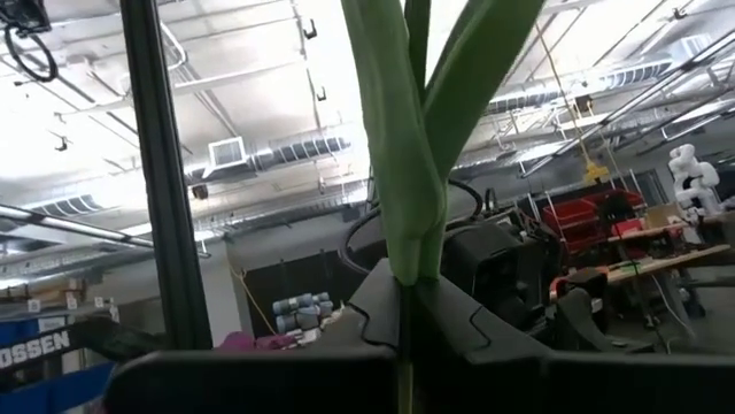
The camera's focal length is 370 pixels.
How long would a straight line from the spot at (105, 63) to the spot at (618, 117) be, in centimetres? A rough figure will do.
Around 553 cm.
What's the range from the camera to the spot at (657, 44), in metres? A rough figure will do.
Around 4.20 m.
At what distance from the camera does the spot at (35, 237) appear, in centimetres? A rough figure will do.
Around 377 cm.
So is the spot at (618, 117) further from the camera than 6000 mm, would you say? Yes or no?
No.
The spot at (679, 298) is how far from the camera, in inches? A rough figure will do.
Around 124 in.
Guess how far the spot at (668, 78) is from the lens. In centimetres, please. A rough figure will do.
Around 435 cm.
